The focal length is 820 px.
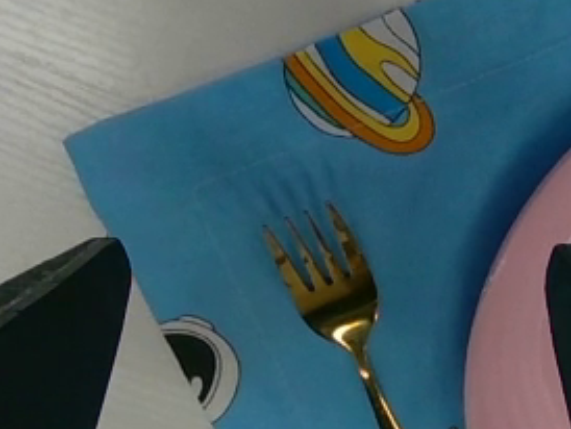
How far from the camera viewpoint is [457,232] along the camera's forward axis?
0.23 m

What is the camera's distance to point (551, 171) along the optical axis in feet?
0.69

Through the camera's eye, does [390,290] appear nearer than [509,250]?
No

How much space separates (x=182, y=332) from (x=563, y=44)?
0.446 ft

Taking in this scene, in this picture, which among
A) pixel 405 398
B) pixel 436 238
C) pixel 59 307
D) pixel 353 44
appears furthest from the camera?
pixel 405 398

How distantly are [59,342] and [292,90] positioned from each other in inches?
4.41

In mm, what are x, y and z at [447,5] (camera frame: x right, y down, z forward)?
(43, -55, 209)

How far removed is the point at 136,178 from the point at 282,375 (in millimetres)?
75

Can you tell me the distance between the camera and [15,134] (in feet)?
0.72

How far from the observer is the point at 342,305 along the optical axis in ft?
0.79

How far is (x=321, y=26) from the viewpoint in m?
0.21

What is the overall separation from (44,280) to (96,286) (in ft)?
0.06

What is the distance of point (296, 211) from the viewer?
0.757 feet

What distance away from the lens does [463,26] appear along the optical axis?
0.21 metres

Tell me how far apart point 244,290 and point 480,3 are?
0.10 metres

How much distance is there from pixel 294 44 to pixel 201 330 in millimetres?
88

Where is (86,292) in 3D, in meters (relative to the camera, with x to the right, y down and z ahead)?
(-0.032, 0.012, 0.135)

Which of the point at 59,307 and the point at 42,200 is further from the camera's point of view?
the point at 42,200

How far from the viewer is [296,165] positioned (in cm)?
22.6

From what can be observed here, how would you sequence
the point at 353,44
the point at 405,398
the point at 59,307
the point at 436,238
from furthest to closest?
the point at 405,398 → the point at 436,238 → the point at 353,44 → the point at 59,307

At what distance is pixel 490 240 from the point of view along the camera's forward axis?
23.5cm

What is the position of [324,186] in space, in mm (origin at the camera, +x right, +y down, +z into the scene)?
(11, -8, 228)
